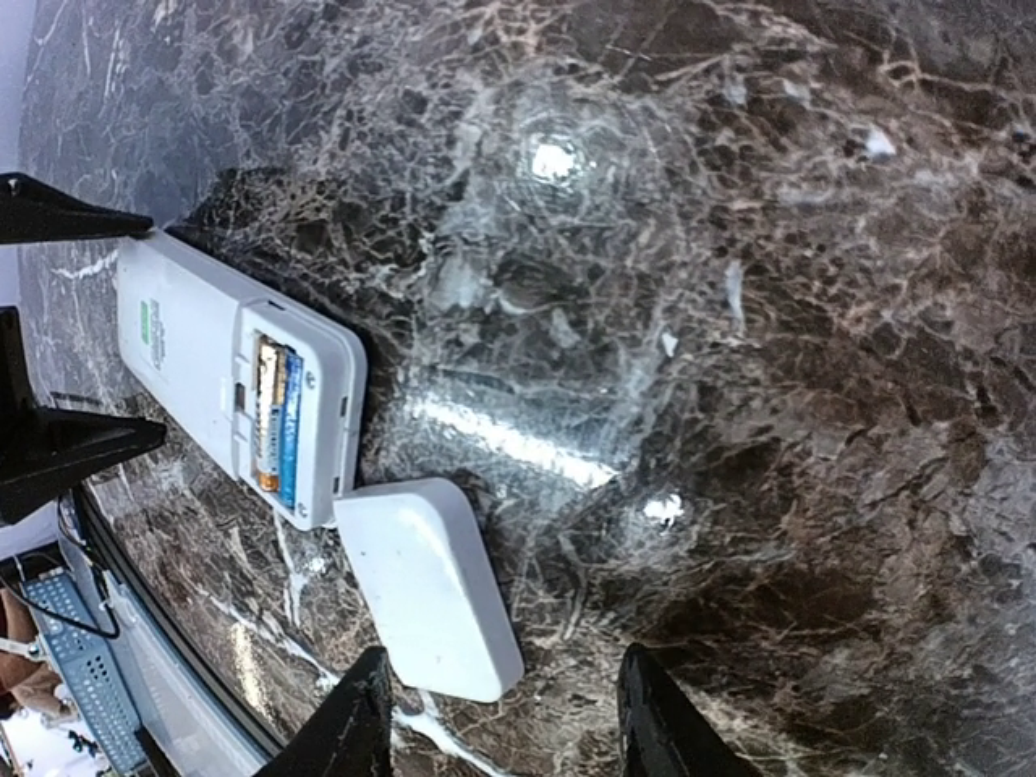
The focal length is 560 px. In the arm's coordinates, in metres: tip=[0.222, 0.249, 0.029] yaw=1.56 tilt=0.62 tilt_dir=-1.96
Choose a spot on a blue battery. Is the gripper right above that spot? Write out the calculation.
Blue battery: at (293, 392)
Going straight down, the gripper lands at: (558, 618)
Offset right in the picture ~ -0.060 m
Offset up in the picture ~ 0.044 m
Picture right, in the arm's axes = (cos(yaw), sin(yaw)) = (cos(1.56), sin(1.56)) = (0.011, 1.000)
Picture up, in the arm's axes = (-sin(yaw), cos(yaw)) = (-1.000, 0.011)
Move = offset right * picture right + offset up * picture up = -0.060 * (0.011, 1.000) + 0.044 * (-1.000, 0.011) = (-0.045, -0.060) m
New position = tip + move = (0.222, 0.249) + (-0.045, -0.060) = (0.177, 0.189) m
Length of the move = sqrt((-0.045)**2 + (-0.060)**2) = 0.075 m
Lined up (within 0.02 m)? 0.075 >= 0.02, so no
